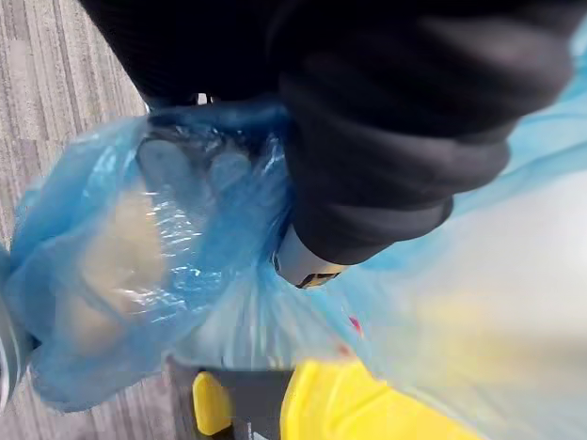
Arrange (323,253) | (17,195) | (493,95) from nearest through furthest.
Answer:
(493,95) → (323,253) → (17,195)

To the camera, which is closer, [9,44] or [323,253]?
[323,253]

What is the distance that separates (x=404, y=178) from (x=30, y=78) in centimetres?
72.7

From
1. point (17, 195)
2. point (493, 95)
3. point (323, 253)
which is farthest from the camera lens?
point (17, 195)

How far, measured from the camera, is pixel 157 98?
92 mm

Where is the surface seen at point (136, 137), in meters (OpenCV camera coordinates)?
(-0.052, -0.027, 0.097)

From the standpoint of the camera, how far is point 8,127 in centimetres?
50.3

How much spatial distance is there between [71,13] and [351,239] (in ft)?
2.604

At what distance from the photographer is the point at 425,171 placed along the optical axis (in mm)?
62

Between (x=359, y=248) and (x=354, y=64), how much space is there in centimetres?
4.6

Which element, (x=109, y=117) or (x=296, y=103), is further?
(x=109, y=117)

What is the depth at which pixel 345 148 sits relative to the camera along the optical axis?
6.4 cm

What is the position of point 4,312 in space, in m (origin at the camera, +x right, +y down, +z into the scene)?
(-0.111, 0.036, 0.109)

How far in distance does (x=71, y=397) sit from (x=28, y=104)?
0.611 meters

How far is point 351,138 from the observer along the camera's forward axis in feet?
0.203

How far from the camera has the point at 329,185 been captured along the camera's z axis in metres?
0.071

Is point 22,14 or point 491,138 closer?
point 491,138

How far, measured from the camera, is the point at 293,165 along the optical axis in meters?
0.074

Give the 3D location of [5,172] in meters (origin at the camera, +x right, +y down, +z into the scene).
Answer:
(-0.488, -0.080, 0.492)

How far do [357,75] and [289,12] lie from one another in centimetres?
1.6

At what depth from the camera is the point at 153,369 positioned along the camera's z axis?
13.0 centimetres

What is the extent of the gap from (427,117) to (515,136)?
169 mm

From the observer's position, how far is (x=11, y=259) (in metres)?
0.117
